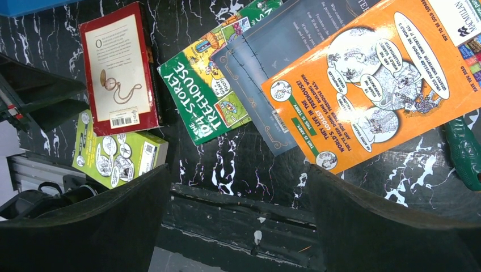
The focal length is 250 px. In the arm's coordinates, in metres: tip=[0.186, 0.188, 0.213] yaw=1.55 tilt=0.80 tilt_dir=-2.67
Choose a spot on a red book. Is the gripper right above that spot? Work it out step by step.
Red book: at (117, 50)
Where the gripper would land: (287, 132)
Offset right in the picture ≈ -0.293 m
Offset up in the picture ≈ 0.113 m
Picture right, in the arm's axes = (cos(yaw), sin(yaw)) = (cos(1.55), sin(1.55)) = (0.021, 1.000)
Picture up, in the arm's axes = (-sin(yaw), cos(yaw)) = (-1.000, 0.021)
Move = offset right × picture right + offset up × picture up = -0.293 × (0.021, 1.000) + 0.113 × (-1.000, 0.021) = (-0.119, -0.291) m
New position = tip + move = (0.186, 0.188) + (-0.119, -0.291) = (0.067, -0.103) m
Length of the move = √((-0.119)² + (-0.291)²) = 0.314 m
Lined up (within 0.02 m)? 0.314 ≥ 0.02, so no
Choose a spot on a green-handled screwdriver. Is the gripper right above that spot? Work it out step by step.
Green-handled screwdriver: at (465, 147)
Where the gripper would land: (287, 132)
Offset right in the picture ≈ 0.172 m
Offset up in the picture ≈ -0.009 m
Picture right, in the arm's axes = (cos(yaw), sin(yaw)) = (cos(1.55), sin(1.55)) = (0.021, 1.000)
Picture up, in the arm's axes = (-sin(yaw), cos(yaw)) = (-1.000, 0.021)
Move = offset right × picture right + offset up × picture up = 0.172 × (0.021, 1.000) + (-0.009) × (-1.000, 0.021) = (0.013, 0.172) m
New position = tip + move = (0.186, 0.188) + (0.013, 0.172) = (0.199, 0.360) m
Length of the move = √(0.013² + 0.172²) = 0.172 m
Lined up (within 0.02 m)? 0.172 ≥ 0.02, so no
